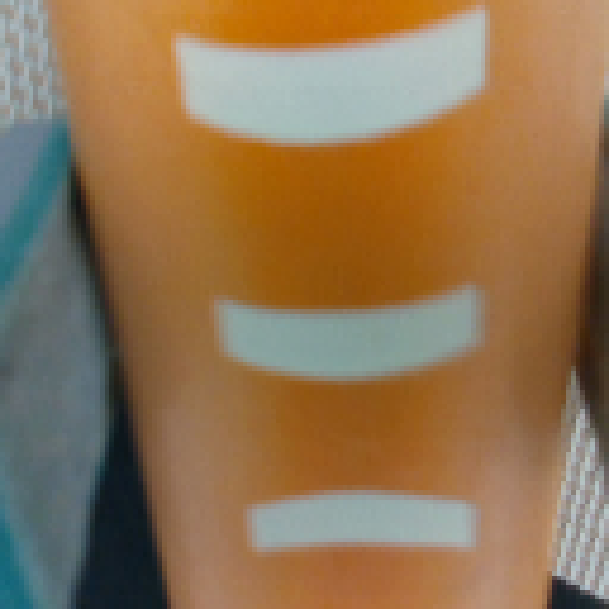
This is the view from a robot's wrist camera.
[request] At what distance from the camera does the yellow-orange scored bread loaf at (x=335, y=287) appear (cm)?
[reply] 7.0 cm
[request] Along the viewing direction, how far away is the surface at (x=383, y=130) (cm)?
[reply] 6.3 cm
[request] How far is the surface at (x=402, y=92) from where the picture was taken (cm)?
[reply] 6.1 cm
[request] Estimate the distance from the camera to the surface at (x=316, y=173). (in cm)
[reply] 6.5 cm
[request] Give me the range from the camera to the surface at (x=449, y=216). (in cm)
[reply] 6.7 cm
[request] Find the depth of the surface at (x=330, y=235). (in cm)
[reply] 6.7 cm
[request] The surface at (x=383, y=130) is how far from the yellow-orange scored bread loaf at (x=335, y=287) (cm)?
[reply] 1.5 cm
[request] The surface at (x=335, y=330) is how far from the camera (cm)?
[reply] 7.2 cm
